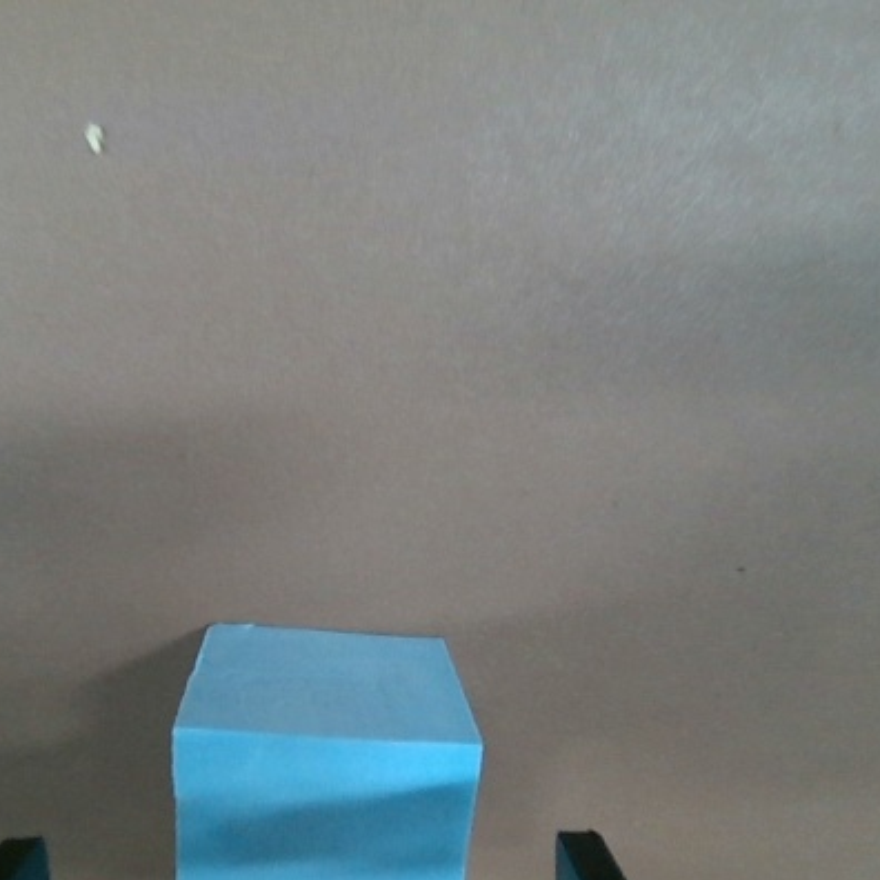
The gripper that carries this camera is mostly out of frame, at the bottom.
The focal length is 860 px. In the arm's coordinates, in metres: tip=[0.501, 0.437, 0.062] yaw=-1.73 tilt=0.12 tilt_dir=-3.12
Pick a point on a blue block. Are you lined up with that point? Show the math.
Blue block: pixel (323, 810)
Going straight down, the gripper lands at: (304, 845)
Offset right in the picture ≈ 0.004 m
Offset up in the picture ≈ 0.007 m
Picture right, in the arm's axes = (cos(yaw), sin(yaw)) = (cos(-1.73), sin(-1.73)) = (-0.159, -0.987)
Picture up, in the arm's axes = (-sin(yaw), cos(yaw)) = (0.987, -0.159)
Move = offset right * picture right + offset up * picture up = 0.004 * (-0.159, -0.987) + 0.007 * (0.987, -0.159) = (0.006, -0.005) m
Goal = tip + move = (0.501, 0.437) + (0.006, -0.005) = (0.507, 0.432) m
Length of the move = sqrt(0.006^2 + (-0.005)^2) = 0.008 m
Lined up (within 0.02 m)? 0.008 < 0.02, so yes
